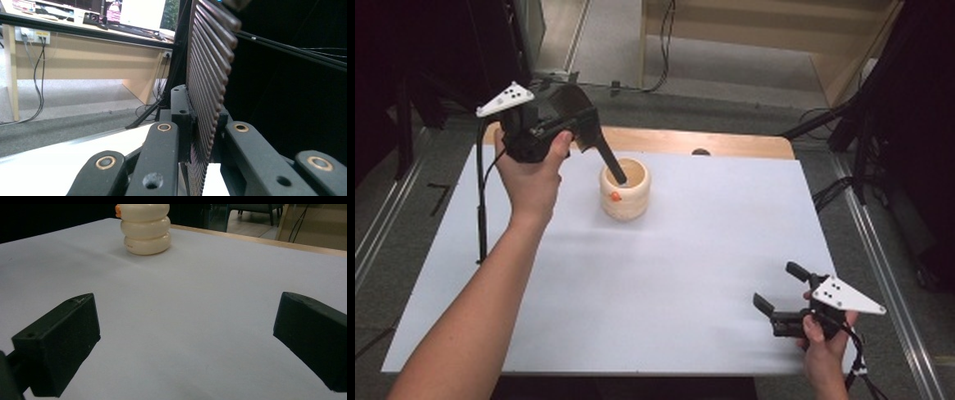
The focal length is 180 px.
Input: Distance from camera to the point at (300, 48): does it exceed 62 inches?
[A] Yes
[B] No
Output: B
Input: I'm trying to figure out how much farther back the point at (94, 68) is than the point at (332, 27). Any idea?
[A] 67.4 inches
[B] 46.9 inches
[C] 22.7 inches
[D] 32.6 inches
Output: C
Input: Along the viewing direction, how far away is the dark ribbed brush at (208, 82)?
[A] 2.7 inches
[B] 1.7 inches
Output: A
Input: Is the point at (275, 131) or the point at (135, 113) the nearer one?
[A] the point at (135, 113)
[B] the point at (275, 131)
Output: B
